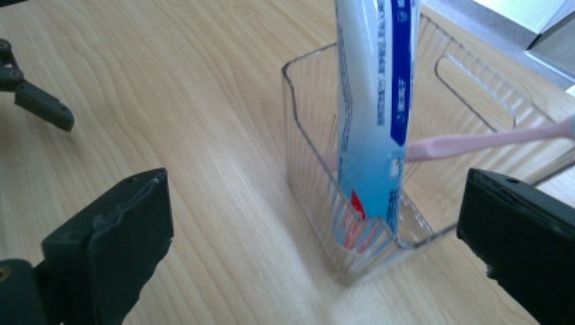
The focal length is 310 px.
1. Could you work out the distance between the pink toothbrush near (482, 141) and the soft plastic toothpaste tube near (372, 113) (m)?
~0.062m
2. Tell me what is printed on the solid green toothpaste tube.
The tube is blue and white rather than green, and it has lines of Chinese-style characters on it.
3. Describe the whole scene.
A transparent ribbed container sits on a light wood-grain surface, with a blue and white toothpaste tube standing in it and a pink toothbrush leaning across it. Two black gripper fingers reach in from the lower left and right. Another dark object juts in at the left edge, and a grey and white area shows in the top right corner.
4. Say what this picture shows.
A clear ribbed plastic box holding a blue and white tube and a pink toothbrush stands on a wood-grain surface, with dark gripper fingers at the edges of the view.
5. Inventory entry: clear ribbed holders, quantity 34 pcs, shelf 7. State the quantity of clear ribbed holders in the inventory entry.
The entry lists 34 pcs.
